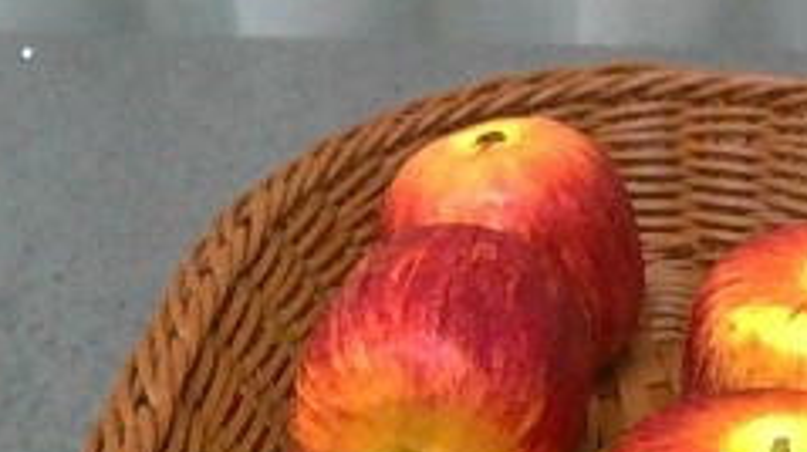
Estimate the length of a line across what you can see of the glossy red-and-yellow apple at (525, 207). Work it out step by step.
Physical span ≈ 6.8 cm
Edges: (424, 145), (643, 279)
Span in the image = sqrt((643 - 424)^2 + (279 - 145)^2) = 257 px
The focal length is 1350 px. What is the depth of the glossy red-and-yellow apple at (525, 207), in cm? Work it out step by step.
Distance from the camera = focal length * physical span / span in the image = 1350 * 6.8 / 257 = 35.7 cm
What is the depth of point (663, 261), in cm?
42.8
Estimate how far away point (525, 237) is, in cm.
32.6
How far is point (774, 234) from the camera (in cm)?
32.7
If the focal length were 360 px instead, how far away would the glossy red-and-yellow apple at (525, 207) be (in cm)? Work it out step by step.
Distance from the camera = focal length * physical span / span in the image = 360 * 6.8 / 257 = 9.5 cm
